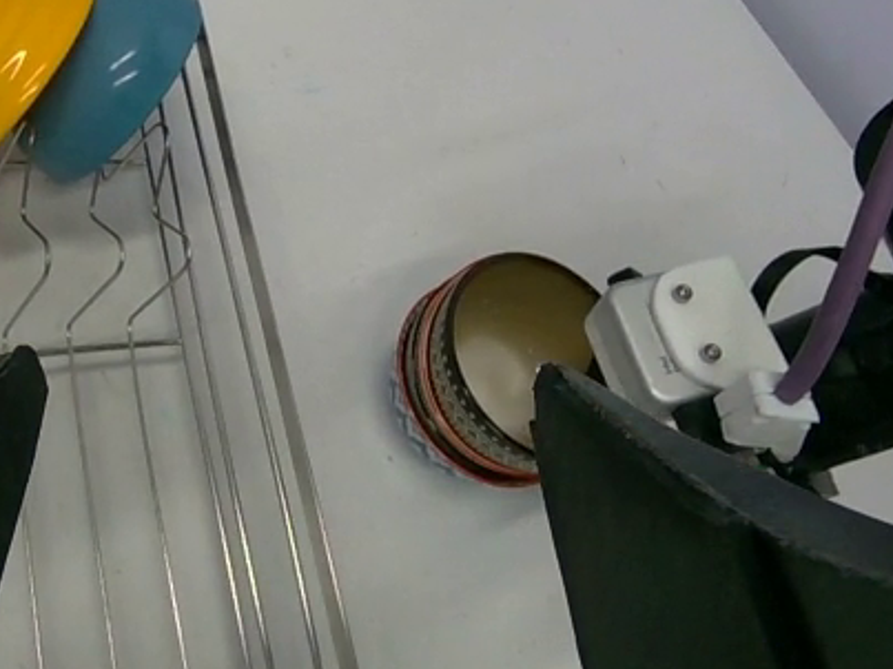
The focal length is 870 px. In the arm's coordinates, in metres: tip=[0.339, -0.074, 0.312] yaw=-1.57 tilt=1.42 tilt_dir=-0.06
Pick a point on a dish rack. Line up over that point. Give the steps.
Dish rack: at (169, 659)
Where the gripper would land: (75, 621)
Error right in the image: about 0.046 m
Error up in the image: about -0.013 m
Image right, in the arm's axes = (cos(yaw), sin(yaw)) = (cos(-1.57), sin(-1.57)) = (0.001, -1.000)
Image up, in the arm's axes = (-sin(yaw), cos(yaw)) = (1.000, 0.001)
Move = error right * image right + error up * image up = 0.046 * (0.001, -1.000) + (-0.013) * (1.000, 0.001) = (-0.013, -0.046) m
Goal = tip + move = (0.339, -0.074) + (-0.013, -0.046) = (0.326, -0.120) m
Length of the move = sqrt((-0.013)^2 + (-0.046)^2) = 0.048 m
Lined up already (within 0.02 m)? 0.048 >= 0.02, so no
